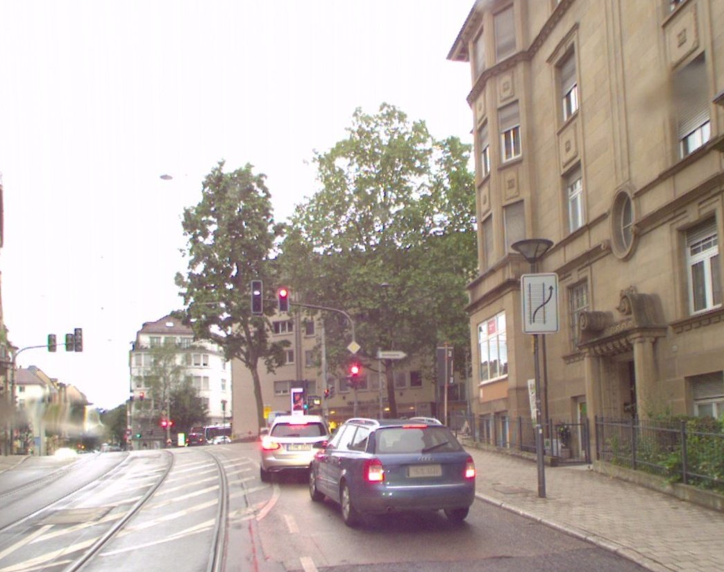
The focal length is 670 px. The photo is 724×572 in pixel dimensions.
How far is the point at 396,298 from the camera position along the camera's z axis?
179 feet

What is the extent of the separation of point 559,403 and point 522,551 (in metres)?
13.4

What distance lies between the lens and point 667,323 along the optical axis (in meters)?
15.2

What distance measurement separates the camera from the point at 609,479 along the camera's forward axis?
12.9 meters

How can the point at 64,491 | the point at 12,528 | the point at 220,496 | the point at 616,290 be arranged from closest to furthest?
the point at 12,528, the point at 220,496, the point at 64,491, the point at 616,290

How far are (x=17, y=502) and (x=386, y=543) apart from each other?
824cm

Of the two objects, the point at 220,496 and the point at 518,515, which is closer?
the point at 518,515

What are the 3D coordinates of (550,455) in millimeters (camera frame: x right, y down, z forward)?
(4806, 4333, 16892)

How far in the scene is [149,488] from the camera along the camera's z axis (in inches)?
537

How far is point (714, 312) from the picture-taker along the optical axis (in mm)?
13660

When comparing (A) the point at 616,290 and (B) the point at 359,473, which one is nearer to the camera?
(B) the point at 359,473

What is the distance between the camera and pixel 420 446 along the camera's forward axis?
8574mm

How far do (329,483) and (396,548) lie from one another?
274cm

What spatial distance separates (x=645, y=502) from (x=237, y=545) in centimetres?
637

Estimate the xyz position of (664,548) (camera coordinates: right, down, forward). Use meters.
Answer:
(3.21, 2.75, 6.86)

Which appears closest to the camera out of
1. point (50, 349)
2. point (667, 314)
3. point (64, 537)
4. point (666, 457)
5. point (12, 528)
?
point (64, 537)

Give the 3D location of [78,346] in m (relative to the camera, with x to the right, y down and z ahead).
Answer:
(-15.26, 3.31, 35.80)

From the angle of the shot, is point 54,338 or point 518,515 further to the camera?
point 54,338

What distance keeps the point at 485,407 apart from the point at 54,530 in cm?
1677

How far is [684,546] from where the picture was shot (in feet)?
22.8

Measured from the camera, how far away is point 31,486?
602 inches

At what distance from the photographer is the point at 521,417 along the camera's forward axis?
20524 mm

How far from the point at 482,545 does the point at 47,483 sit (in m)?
12.6
